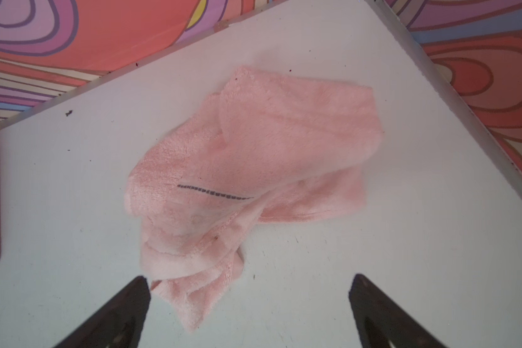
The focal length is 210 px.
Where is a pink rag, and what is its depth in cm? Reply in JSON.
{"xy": [253, 149], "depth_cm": 14.7}
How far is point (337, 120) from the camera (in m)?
0.183
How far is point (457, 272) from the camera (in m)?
0.179
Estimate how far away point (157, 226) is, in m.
0.165
